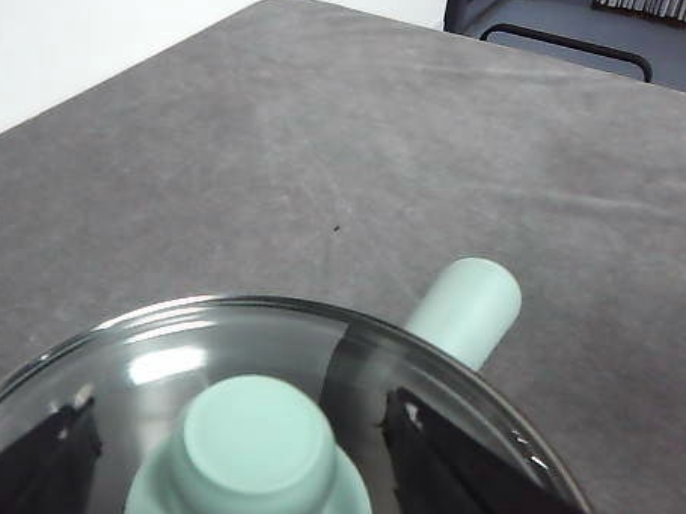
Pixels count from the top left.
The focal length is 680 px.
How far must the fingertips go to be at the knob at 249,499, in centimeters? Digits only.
1.5
